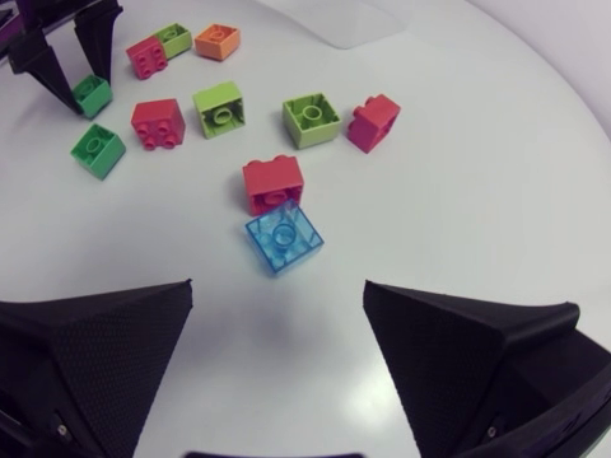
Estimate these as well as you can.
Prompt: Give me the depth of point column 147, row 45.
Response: ~19.2 centimetres

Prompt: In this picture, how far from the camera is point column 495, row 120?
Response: ~24.6 centimetres

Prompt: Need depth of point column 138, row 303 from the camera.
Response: ~6.4 centimetres

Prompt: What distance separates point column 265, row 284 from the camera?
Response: ~16.8 centimetres

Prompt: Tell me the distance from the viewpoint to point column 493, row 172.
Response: ~21.9 centimetres

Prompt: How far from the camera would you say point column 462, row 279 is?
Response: ~18.2 centimetres

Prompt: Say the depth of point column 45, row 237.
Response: ~15.5 centimetres

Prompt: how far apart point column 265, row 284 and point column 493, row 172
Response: ~21.6 centimetres

